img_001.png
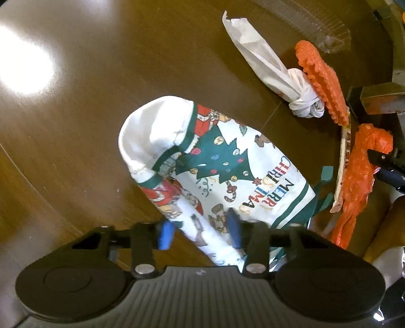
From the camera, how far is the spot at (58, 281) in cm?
approximately 4.0 cm
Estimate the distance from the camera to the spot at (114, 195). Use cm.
approximately 16.6 cm
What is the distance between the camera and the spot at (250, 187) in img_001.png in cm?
approximately 16.4 cm
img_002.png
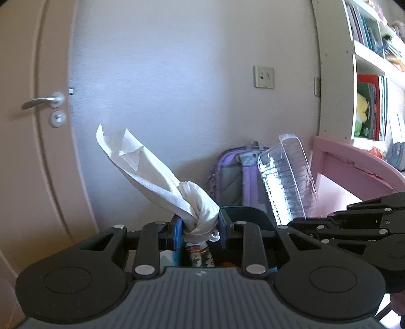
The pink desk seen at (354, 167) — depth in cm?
approximately 51.1 cm
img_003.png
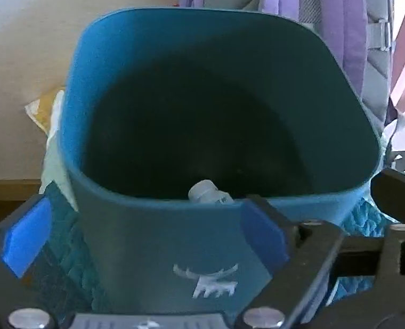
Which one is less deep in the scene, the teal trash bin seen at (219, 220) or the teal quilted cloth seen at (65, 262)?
the teal trash bin
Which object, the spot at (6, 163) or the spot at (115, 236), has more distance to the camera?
the spot at (6, 163)
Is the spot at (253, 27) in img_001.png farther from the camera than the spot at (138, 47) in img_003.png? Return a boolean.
false
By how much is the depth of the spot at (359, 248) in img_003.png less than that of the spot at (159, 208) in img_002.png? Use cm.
65.5 cm
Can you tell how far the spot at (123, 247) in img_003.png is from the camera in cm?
approximately 26.0 cm
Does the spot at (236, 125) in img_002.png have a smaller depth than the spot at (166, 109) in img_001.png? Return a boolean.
false
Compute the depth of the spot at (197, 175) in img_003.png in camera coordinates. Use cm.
approximately 53.5 cm
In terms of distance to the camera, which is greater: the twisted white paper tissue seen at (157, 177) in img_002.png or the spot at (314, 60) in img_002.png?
the spot at (314, 60) in img_002.png
